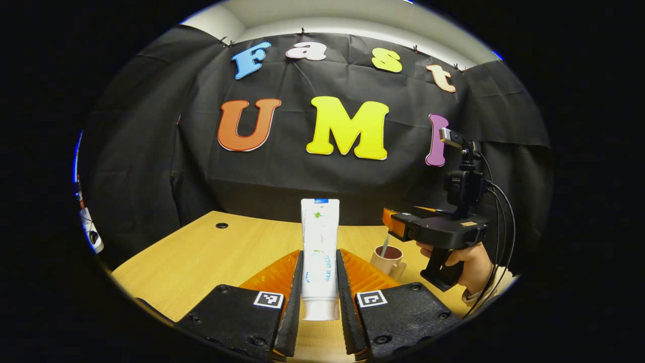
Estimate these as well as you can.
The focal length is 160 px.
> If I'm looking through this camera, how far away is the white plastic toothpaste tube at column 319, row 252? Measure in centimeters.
12.2
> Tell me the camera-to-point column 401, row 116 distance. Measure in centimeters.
61.8
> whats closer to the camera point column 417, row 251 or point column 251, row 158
point column 417, row 251
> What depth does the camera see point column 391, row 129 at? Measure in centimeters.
62.6
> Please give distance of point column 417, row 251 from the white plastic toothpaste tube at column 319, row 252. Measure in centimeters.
51.3
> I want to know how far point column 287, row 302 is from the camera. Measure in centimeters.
6.4
